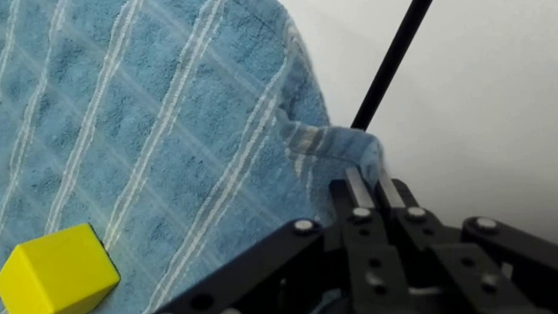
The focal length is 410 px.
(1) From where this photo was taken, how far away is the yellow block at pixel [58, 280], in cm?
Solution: about 25.9 cm
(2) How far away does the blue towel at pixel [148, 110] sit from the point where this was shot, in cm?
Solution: about 25.1 cm
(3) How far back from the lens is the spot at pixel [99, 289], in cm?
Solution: about 27.3 cm
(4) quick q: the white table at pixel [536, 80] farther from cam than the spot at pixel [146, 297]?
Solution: no
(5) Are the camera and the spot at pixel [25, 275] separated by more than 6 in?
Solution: yes
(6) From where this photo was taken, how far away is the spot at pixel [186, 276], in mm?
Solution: about 253 mm
